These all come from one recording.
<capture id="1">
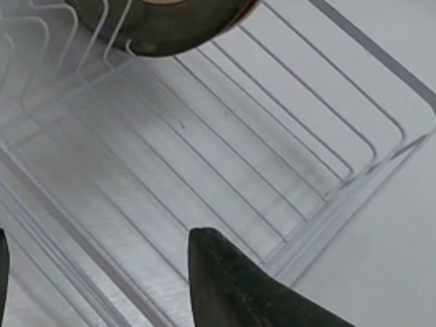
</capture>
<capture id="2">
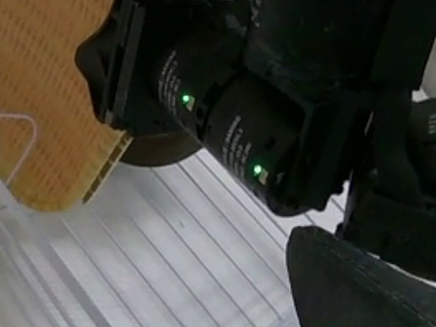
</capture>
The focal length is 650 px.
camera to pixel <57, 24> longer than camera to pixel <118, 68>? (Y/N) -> Y
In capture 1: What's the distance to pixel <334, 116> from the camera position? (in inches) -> 25.0 inches
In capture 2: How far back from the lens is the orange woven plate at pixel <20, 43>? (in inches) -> 18.0 inches
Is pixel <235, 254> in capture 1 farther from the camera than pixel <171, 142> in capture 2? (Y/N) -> N
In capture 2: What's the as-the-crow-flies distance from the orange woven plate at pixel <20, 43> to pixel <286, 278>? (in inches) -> 12.9 inches
